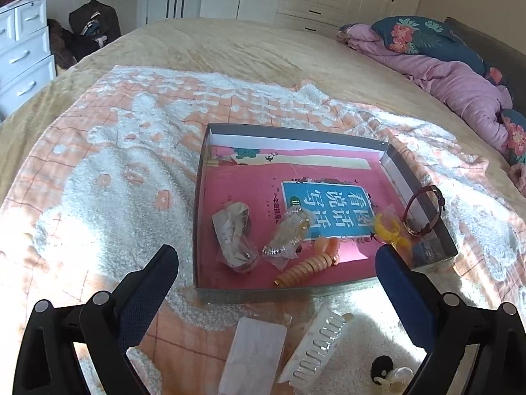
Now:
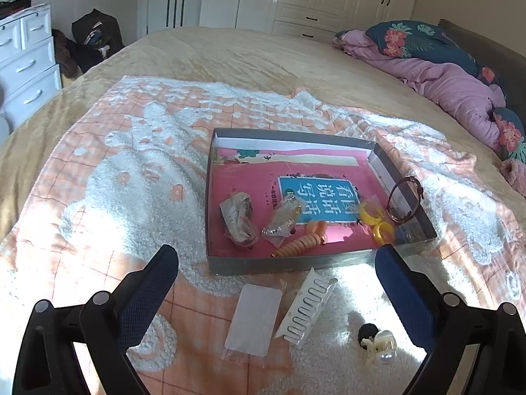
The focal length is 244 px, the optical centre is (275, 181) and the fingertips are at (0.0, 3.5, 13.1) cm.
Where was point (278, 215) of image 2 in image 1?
[282, 230]
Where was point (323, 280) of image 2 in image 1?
[337, 318]
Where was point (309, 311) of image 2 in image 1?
[319, 354]
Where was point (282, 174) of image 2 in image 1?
[286, 178]
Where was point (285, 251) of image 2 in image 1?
[291, 276]
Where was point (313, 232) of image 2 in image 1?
[323, 252]
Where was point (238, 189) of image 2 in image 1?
[234, 197]
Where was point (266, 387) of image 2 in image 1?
out of view
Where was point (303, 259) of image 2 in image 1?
[312, 288]
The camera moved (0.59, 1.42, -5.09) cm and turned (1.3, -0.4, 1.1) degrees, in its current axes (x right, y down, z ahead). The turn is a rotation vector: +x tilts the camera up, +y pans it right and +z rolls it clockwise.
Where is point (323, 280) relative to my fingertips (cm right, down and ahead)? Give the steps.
In image 1: (337, 318)
Lens distortion: too large to triangulate
Depth ≈ 20.2 cm
Right of the camera ≈ 4.3 cm
Down from the camera ≈ 8.8 cm
From the fingertips = (right, down, depth) - fingertips = (4.3, 8.8, 20.2) - (0.0, 3.5, 13.1) = (4.3, 5.3, 7.1) cm
Would closing now pinch that exact spot? no
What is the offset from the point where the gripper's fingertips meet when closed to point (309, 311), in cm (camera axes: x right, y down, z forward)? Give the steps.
In image 1: (319, 354)
Lens distortion: too large to triangulate
Depth ≈ 19.1 cm
Right of the camera ≈ 3.0 cm
Down from the camera ≈ 11.4 cm
From the fingertips = (right, down, depth) - fingertips = (3.0, 11.4, 19.1) - (0.0, 3.5, 13.1) = (3.0, 7.9, 6.0) cm
Would closing now pinch that exact spot? no
